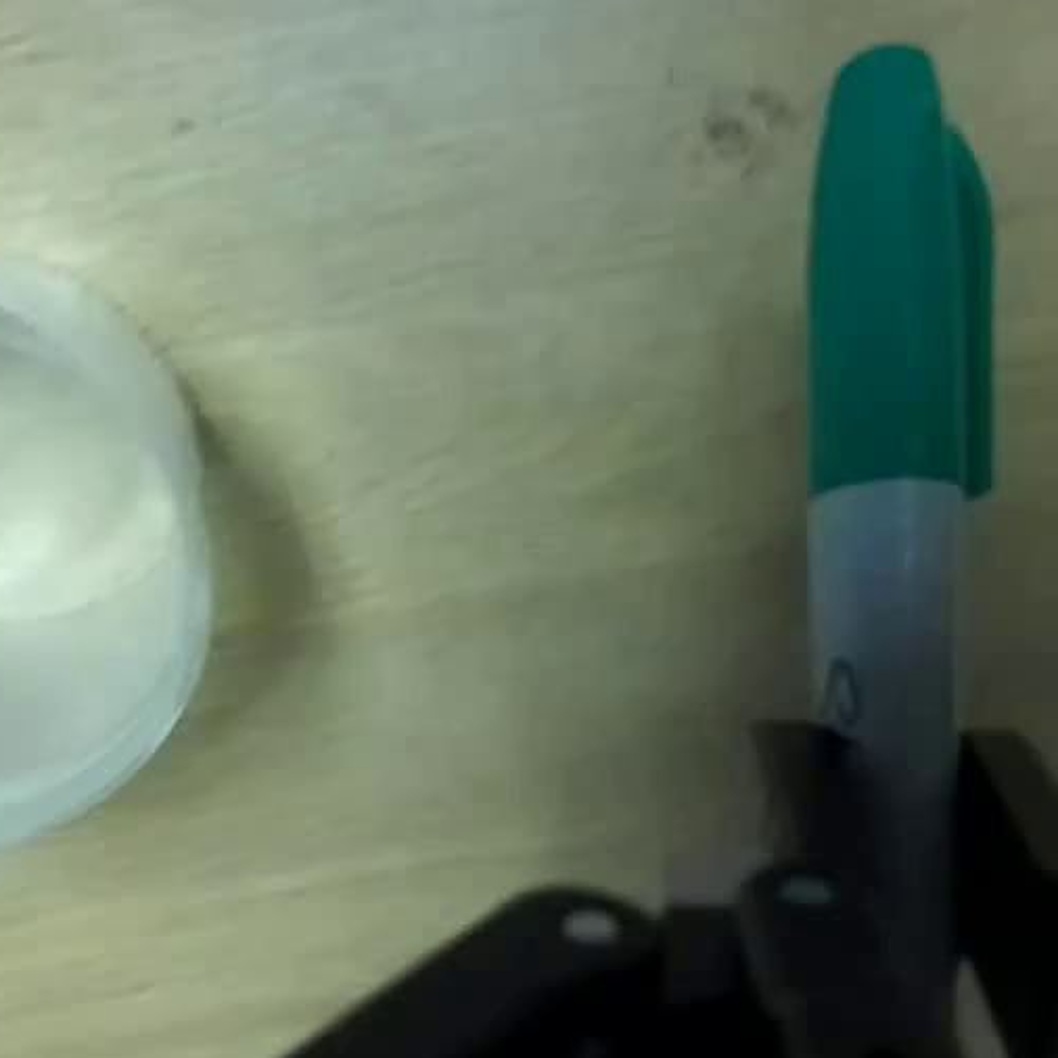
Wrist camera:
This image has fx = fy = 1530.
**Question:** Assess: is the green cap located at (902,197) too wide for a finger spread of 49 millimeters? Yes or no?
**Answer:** No

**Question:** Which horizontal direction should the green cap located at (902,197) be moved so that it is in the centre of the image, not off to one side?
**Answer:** Left

